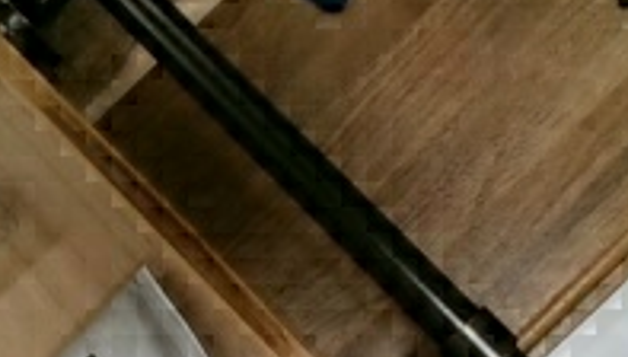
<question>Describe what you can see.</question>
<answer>A long, dark bar runs diagonally across a view of brown wood-grain surfaces, with a lighter wooden edge at the left and pale patches in the bottom corners.</answer>
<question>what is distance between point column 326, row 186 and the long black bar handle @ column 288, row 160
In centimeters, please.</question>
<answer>1.8</answer>
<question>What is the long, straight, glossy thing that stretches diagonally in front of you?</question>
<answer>It looks like a bar or tube, though I can't tell what it belongs to.</answer>
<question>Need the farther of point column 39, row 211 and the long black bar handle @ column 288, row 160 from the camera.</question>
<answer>point column 39, row 211</answer>
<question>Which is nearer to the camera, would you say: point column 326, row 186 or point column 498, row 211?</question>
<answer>point column 326, row 186</answer>
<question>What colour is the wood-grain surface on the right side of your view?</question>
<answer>Medium brown</answer>
